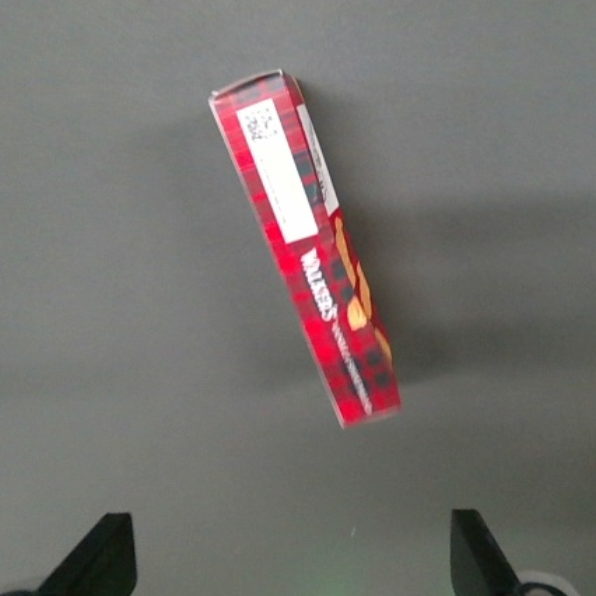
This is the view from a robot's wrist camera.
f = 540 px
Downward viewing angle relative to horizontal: 68°
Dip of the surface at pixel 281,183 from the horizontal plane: 5°
